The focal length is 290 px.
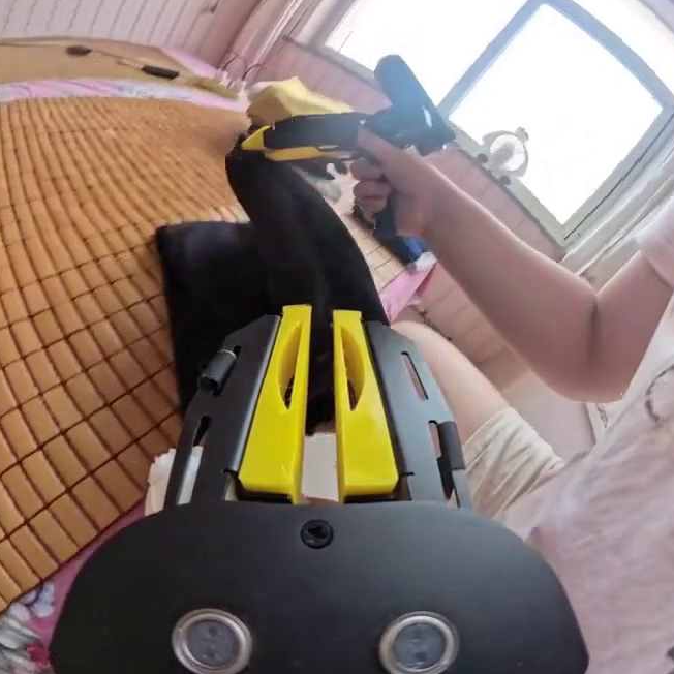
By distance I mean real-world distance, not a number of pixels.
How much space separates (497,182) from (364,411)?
59.63 inches

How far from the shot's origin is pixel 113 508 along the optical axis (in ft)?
0.474

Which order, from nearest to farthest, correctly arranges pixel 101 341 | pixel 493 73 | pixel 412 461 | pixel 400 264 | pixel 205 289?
pixel 412 461 < pixel 101 341 < pixel 205 289 < pixel 400 264 < pixel 493 73

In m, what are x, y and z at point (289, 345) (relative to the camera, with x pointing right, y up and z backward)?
(-0.016, -0.003, -0.102)

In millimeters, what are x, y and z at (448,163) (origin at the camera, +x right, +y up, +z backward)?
(558, 836, -1215)

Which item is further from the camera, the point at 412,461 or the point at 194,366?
the point at 194,366

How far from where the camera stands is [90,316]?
0.206m

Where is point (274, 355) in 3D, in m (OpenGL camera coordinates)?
(-0.020, -0.006, -0.095)

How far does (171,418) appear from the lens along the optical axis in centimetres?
21.1

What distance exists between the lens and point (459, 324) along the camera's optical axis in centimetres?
159.7

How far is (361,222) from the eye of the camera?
0.650 meters

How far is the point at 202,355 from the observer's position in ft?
0.785

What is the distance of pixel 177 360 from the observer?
23.8cm

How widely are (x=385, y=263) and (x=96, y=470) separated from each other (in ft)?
1.864

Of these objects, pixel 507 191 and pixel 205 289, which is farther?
pixel 507 191

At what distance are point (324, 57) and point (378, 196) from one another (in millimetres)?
1735

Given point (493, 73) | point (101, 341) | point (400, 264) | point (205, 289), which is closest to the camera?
point (101, 341)

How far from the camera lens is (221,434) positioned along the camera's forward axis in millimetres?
70

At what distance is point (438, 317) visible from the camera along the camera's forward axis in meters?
1.645

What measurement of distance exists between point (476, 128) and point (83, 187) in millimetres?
1692

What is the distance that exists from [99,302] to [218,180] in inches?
12.46

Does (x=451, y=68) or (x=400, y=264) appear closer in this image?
(x=400, y=264)

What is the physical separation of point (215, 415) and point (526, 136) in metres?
1.694
